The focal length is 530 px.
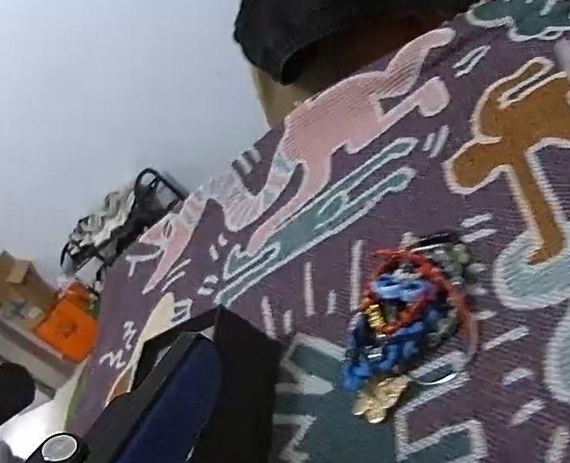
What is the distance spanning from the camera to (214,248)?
56.4 cm

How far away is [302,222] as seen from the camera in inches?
18.28

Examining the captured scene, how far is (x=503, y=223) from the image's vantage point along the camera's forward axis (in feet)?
0.976

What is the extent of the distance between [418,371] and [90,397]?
431mm

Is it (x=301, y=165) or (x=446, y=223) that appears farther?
(x=301, y=165)

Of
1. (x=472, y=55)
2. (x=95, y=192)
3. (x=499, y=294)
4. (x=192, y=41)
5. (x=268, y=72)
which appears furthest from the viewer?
(x=95, y=192)

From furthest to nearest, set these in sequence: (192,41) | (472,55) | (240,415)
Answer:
(192,41)
(472,55)
(240,415)

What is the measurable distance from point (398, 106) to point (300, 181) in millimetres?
120

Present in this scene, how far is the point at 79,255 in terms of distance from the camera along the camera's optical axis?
210.9 cm

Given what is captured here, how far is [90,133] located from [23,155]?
0.379 meters

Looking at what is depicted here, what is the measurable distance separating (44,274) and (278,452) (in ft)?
8.442

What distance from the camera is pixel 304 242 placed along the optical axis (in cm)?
44.2

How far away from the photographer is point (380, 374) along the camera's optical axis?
0.936ft

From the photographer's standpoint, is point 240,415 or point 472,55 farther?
point 472,55

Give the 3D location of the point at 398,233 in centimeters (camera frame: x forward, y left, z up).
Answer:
(36.3, -7.9, -0.2)

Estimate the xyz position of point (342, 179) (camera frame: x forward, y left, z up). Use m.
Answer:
(0.462, -0.050, 0.046)

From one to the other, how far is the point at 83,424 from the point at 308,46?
55.6cm

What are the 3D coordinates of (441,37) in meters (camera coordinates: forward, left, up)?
(0.460, -0.144, 0.185)

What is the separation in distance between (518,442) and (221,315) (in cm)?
20.7

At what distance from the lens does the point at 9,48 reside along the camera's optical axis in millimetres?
1767

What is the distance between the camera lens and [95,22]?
5.601ft

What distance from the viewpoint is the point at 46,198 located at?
222.7 centimetres

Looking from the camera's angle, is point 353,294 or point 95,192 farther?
point 95,192
